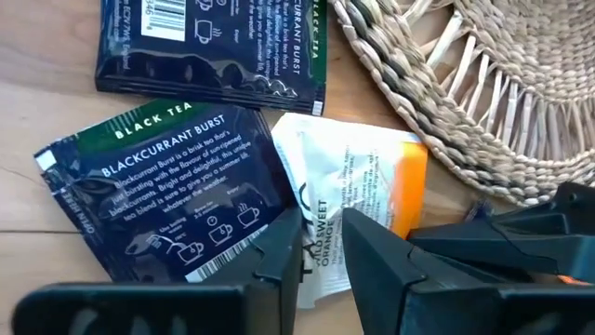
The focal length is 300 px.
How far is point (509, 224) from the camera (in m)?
0.15
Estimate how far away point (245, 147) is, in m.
0.10
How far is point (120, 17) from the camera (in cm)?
8.6
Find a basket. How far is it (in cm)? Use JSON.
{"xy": [496, 108], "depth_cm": 16.2}
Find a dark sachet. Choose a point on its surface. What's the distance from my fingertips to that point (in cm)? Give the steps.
Where the fingertips would meet: at (327, 222), depth ≈ 11.0 cm
Dark sachet: at (232, 51), depth ≈ 10.0 cm
Ahead = object depth − fingertip depth = 10.0 − 11.0 = -1.0 cm
Right of the fingertips ≈ -3.2 cm
Down from the fingertips ≈ -5.8 cm
Distance = √(ahead² + right² + down²) = √((-1.0)² + (-3.2)² + (-5.8)²) = 6.7 cm
